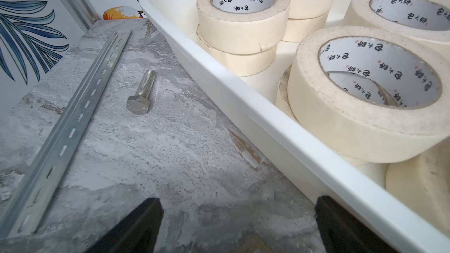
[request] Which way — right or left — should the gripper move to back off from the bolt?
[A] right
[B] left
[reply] [A]
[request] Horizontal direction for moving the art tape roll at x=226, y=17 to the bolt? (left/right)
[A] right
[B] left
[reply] [B]
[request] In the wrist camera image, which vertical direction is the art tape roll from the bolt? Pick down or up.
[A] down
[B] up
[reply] [B]
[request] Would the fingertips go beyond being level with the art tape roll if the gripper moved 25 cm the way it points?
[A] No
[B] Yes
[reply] [B]
